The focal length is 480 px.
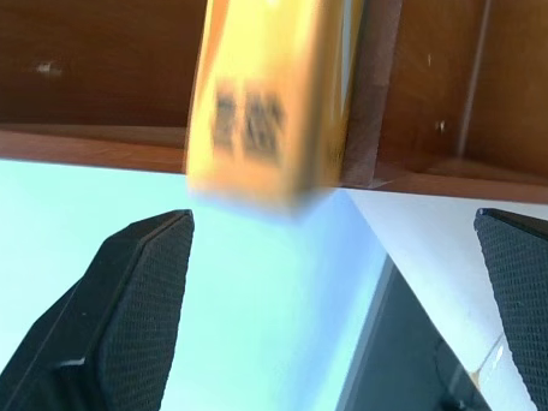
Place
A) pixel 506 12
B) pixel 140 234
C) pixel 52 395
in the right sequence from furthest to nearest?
pixel 506 12, pixel 140 234, pixel 52 395

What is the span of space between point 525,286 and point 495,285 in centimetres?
1.4

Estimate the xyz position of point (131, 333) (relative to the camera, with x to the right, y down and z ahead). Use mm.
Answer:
(-21, 19, 71)

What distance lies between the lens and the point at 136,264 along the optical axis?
0.244 ft

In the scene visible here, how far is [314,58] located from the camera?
0.083 meters

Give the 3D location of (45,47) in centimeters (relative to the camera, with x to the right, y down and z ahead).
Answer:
(-9.6, -6.6, 19.8)

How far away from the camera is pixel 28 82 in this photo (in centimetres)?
19.5

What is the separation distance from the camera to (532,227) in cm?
8.3

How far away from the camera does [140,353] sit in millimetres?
75

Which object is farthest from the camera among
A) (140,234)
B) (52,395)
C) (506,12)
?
(506,12)

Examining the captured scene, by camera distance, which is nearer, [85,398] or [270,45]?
[85,398]

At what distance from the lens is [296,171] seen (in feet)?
0.283

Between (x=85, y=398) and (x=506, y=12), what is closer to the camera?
(x=85, y=398)

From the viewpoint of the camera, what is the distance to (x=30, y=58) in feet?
0.636

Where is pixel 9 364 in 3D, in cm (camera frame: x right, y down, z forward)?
(-3.4, 2.1, 6.3)

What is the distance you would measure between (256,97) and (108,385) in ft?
0.170

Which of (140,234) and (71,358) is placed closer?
(71,358)

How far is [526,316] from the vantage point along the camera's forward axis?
0.276 ft

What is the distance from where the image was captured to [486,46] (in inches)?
13.88

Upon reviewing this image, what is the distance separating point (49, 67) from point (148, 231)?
0.151 meters

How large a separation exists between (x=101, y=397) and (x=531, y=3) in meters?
0.361

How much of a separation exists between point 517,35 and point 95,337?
1.170 ft
